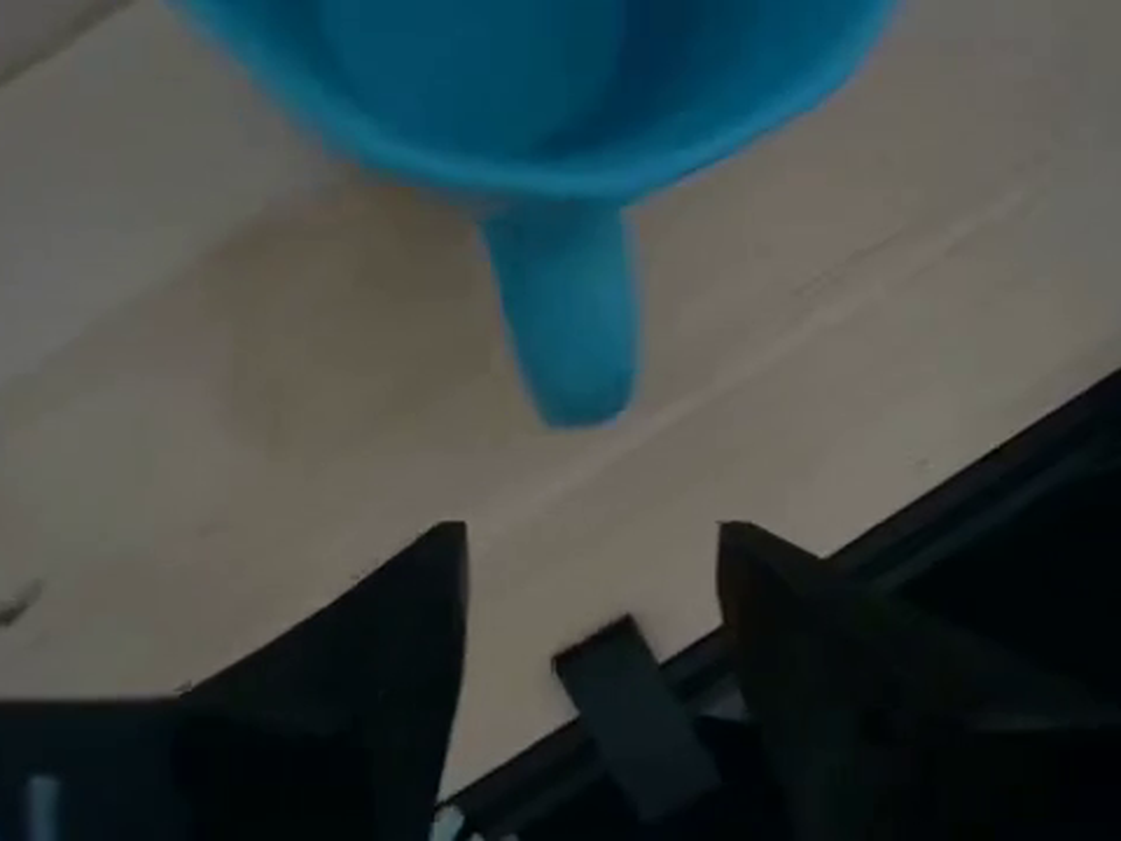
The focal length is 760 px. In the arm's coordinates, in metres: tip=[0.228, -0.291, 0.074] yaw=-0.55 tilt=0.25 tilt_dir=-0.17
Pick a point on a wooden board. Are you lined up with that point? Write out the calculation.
Wooden board: at (935, 258)
Going straight down, the gripper lands at: (499, 423)
Error right in the image ≈ 0.120 m
Error up in the image ≈ 0.038 m
Image right, in the arm's axes = (cos(yaw), sin(yaw)) = (cos(-0.55), sin(-0.55)) = (0.853, -0.523)
Image up, in the arm's axes = (-sin(yaw), cos(yaw)) = (0.523, 0.853)
Move = error right * image right + error up * image up = 0.120 * (0.853, -0.523) + 0.038 * (0.523, 0.853) = (0.122, -0.030) m
New position = tip + move = (0.228, -0.291) + (0.122, -0.030) = (0.350, -0.321) m
Distance to move = sqrt(0.122^2 + (-0.030)^2) = 0.126 m
Lined up (within 0.02 m)? 0.126 >= 0.02, so no
